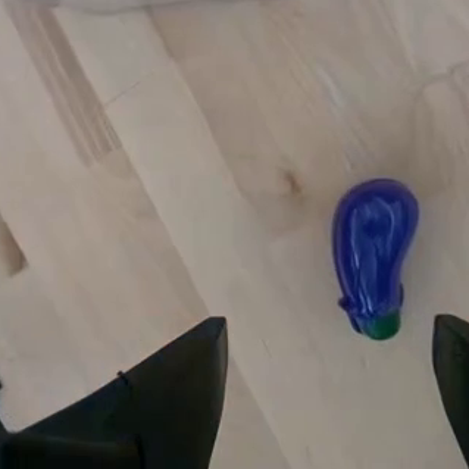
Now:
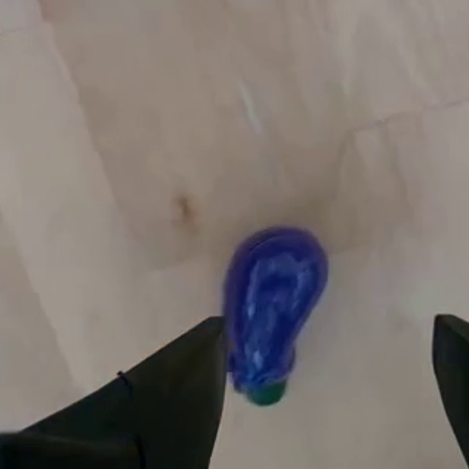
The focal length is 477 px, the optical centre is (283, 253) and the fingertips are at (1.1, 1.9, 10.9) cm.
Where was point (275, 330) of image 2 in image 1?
[378, 272]
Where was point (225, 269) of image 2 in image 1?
[330, 226]
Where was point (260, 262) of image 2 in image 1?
[357, 211]
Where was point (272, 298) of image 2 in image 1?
[371, 240]
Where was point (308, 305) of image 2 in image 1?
[402, 244]
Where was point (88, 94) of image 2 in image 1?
[207, 106]
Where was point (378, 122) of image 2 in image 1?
[444, 75]
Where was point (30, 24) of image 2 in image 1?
[161, 65]
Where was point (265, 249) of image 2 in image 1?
[359, 199]
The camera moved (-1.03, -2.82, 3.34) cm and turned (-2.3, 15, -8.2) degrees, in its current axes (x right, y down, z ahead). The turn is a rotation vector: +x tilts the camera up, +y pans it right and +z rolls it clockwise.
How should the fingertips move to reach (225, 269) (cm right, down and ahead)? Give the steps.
In image 1: (330, 226)
Lens distortion: small
With the camera's turn undone = (330, 226) rotated by (2.3, -15, 8.2) degrees = (209, 204)
Disparity in y = 204 − 269 = -65 px
Pixels from centre = 204 − 253 = -49 px
Depth = (focal length × move down − pixels from centre × move ahead) / disparity = (477 × (-2.82) − (-49) × 3.34) / (-65) = (-1345.14 − (-163.66)) / (-65) = -1181.48 / (-65) = 18.2 cm
Right of the camera = (x − centre x) × depth / focal length = (225 − 283) × 18.2 / 477 = -2.2 cm
Down from the camera = (y − centre y) × depth / focal length = (269 − 253) × 18.2 / 477 = 0.6 cm
From the fingertips = (right, down, depth) − fingertips = (-2.2, 0.6, 18.2) − (1.1, 1.9, 10.9) = (-3.3, -1.3, 7.3) cm
If I closed now, would that point be between the fingertips? no
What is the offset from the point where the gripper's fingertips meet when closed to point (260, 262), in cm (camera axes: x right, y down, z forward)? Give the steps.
In image 1: (357, 211)
Lens distortion: small
With the camera's turn undone = (357, 211) rotated by (2.3, -15, 8.2) degrees = (238, 194)
Disparity in y = 194 − 262 = -68 px
Pixels from centre = 194 − 253 = -59 px
Depth = (focal length × move down − pixels from centre × move ahead) / disparity = (477 × (-2.82) − (-59) × 3.34) / (-68) = (-1345.14 − (-197.06)) / (-68) = -1148.08 / (-68) = 16.9 cm
Right of the camera = (x − centre x) × depth / focal length = (260 − 283) × 16.9 / 477 = -0.8 cm
Down from the camera = (y − centre y) × depth / focal length = (262 − 253) × 16.9 / 477 = 0.3 cm
From the fingertips = (right, down, depth) − fingertips = (-0.8, 0.3, 16.9) − (1.1, 1.9, 10.9) = (-1.9, -1.6, 6.0) cm
If I closed now, would that point be between the fingertips? no
